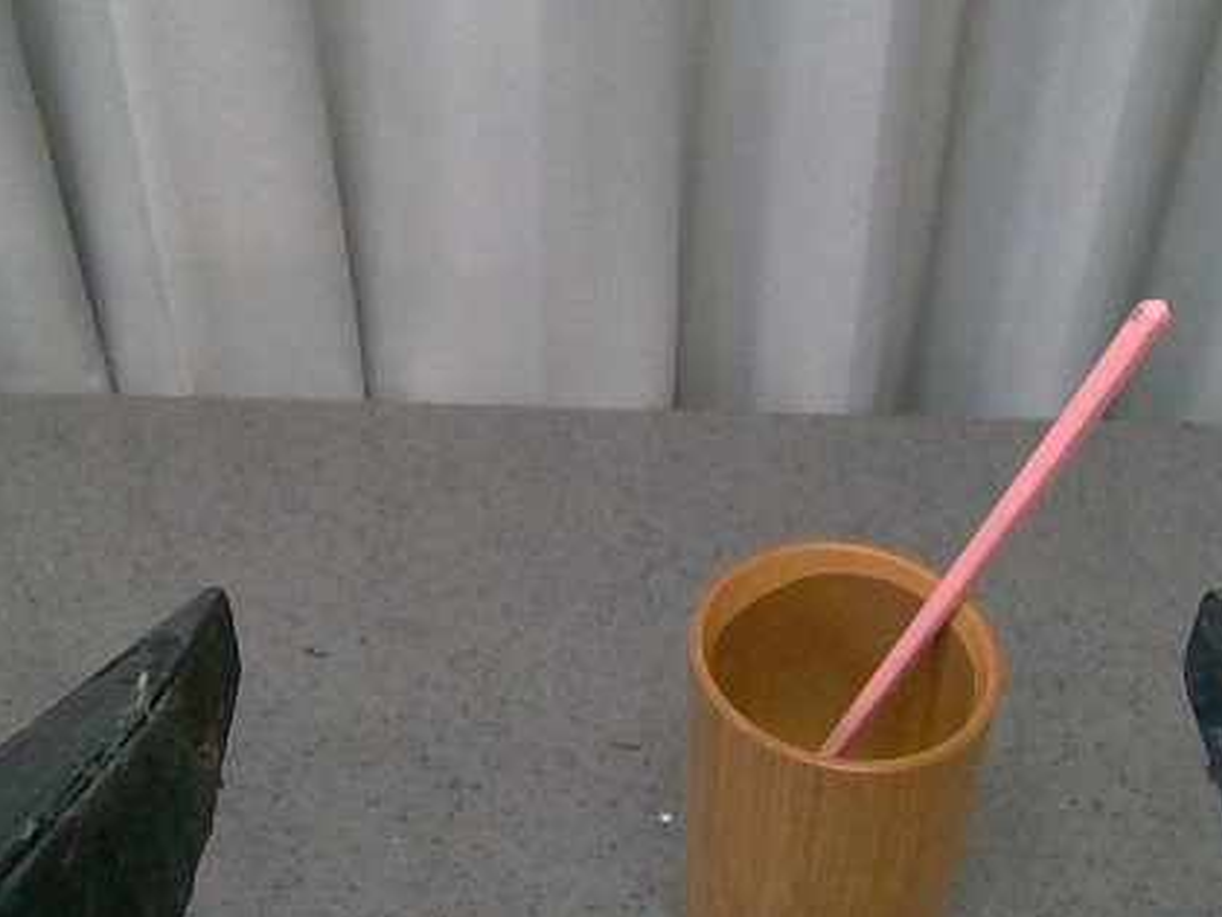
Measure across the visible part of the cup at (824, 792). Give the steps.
Physical size ≈ 7.4 cm
Edge pixels: (688, 788), (970, 798)
Size in pixels = √((970 - 688)² + (798 - 788)²) = 282 px
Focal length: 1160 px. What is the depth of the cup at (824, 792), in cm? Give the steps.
Depth = focal length × physical size / size in pixels = 1160 × 7.4 / 282 = 30.4 cm
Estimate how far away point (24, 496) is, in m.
0.570
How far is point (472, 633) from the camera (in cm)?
49.1
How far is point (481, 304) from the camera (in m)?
0.616
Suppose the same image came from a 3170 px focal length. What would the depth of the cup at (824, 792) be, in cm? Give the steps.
Depth = focal length × physical size / size in pixels = 3170 × 7.4 / 282 = 83.2 cm
